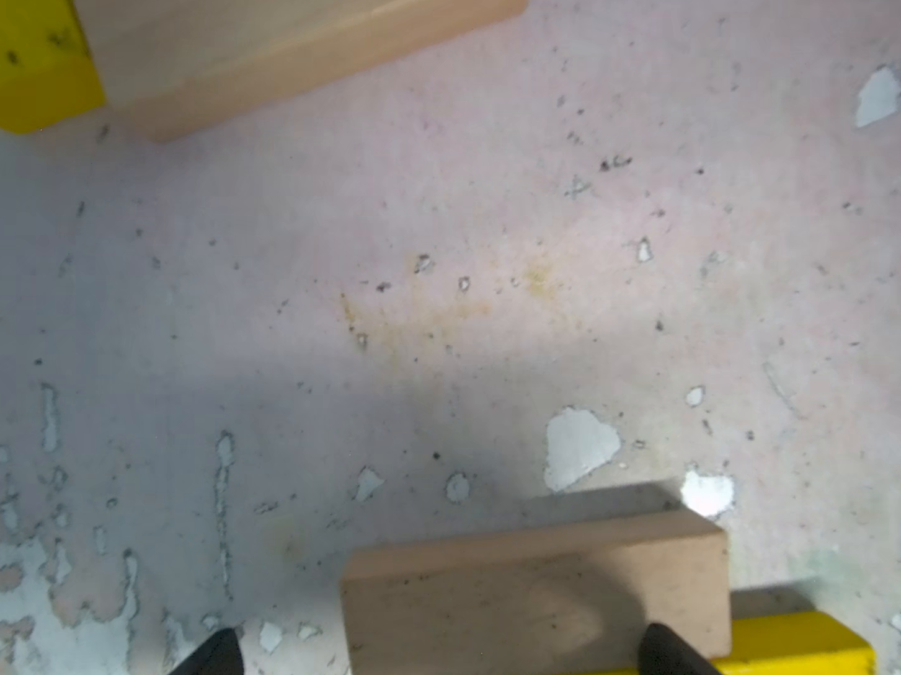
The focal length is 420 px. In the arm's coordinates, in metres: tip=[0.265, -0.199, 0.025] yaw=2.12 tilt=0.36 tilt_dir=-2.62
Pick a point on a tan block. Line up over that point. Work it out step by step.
Tan block: at (528, 597)
Going straight down, the gripper lands at: (439, 625)
Offset right in the image ≈ 0.020 m
Offset up in the image ≈ 0.006 m
Image right, in the arm's axes = (cos(yaw), sin(yaw)) = (cos(2.12), sin(2.12)) = (-0.522, 0.853)
Image up, in the arm's axes = (-sin(yaw), cos(yaw)) = (-0.853, -0.522)
Move = offset right × image right + offset up × image up = 0.020 × (-0.522, 0.853) + 0.006 × (-0.853, -0.522) = (-0.016, 0.014) m
New position = tip + move = (0.265, -0.199) + (-0.016, 0.014) = (0.249, -0.185) m
Length of the move = √((-0.016)² + 0.014²) = 0.021 m
Lined up before moving (within 0.02 m)? 0.021 ≥ 0.02, so no
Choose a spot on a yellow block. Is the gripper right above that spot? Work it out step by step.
Yellow block: at (792, 662)
Going straight down, the gripper lands at: (439, 625)
Offset right in the image ≈ 0.083 m
Offset up in the image ≈ -0.008 m
Image right, in the arm's axes = (cos(yaw), sin(yaw)) = (cos(2.12), sin(2.12)) = (-0.522, 0.853)
Image up, in the arm's axes = (-sin(yaw), cos(yaw)) = (-0.853, -0.522)
Move = offset right × image right + offset up × image up = 0.083 × (-0.522, 0.853) + (-0.008) × (-0.853, -0.522) = (-0.037, 0.075) m
New position = tip + move = (0.265, -0.199) + (-0.037, 0.075) = (0.228, -0.124) m
Length of the move = √((-0.037)² + 0.075²) = 0.084 m
Lined up (within 0.02 m)? 0.084 ≥ 0.02, so no
